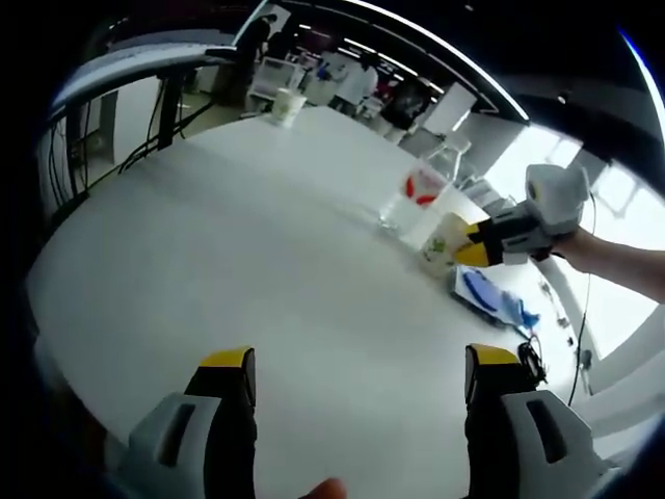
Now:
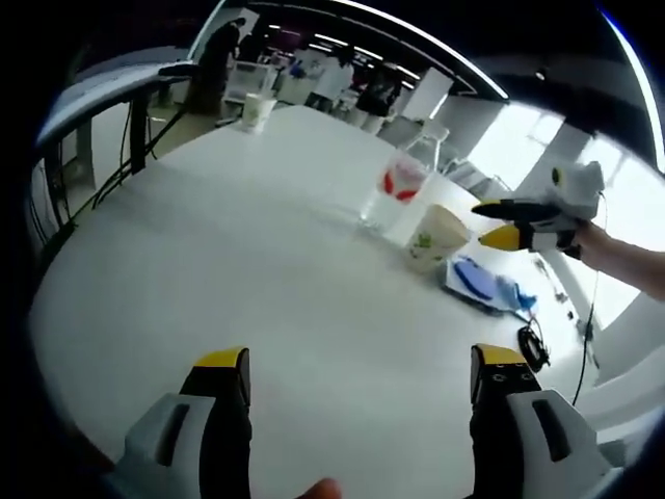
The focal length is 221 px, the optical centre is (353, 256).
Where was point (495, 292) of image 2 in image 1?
[500, 305]
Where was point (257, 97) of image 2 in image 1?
[287, 92]
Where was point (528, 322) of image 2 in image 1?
[528, 339]
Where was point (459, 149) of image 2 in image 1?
[477, 166]
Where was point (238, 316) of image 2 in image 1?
[258, 291]
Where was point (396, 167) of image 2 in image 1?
[418, 173]
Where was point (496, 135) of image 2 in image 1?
[514, 156]
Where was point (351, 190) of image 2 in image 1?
[372, 192]
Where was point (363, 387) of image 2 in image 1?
[371, 374]
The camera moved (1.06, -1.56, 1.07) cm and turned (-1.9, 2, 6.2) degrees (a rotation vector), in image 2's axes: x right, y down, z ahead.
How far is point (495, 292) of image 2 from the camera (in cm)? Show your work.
In image 1: (500, 305)
Lens distortion: too large to triangulate
Estimated depth ≈ 36.0 cm
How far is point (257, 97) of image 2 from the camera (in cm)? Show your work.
In image 1: (287, 92)
Lens distortion: too large to triangulate
Estimated depth ≈ 33.9 cm
